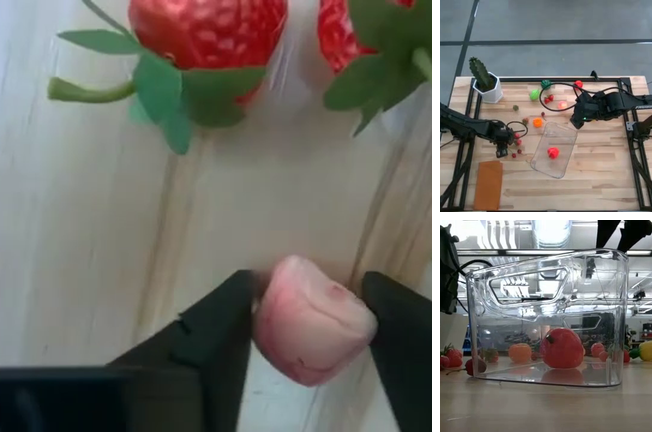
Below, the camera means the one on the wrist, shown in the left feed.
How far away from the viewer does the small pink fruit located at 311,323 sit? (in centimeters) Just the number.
8.6
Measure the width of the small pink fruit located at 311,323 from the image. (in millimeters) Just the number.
26
